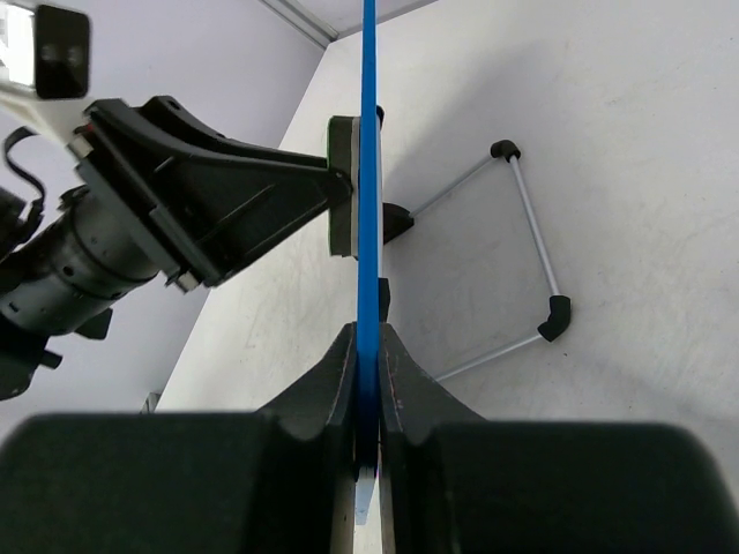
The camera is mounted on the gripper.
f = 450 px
Q1. How far is point [449, 410] from where the picture was taken (cm)? Digits only.
A1. 7.8

Q2. Can you tell me whether point [586, 291] or point [483, 38] is closer to the camera?
A2. point [586, 291]

Q3. Point [581, 236]: less than 40 cm from camera?
A3. yes

Q4. What distance is there between point [166, 396] and point [483, 38] (cm)? Digits only.
A4. 70.8

Q5. How much distance separates the camera from point [345, 195] (cm)? Digits only.
A5. 22.9

Q6. Which of point [452, 292] or point [166, 396] is the shorter distance from the camera?
A6. point [452, 292]

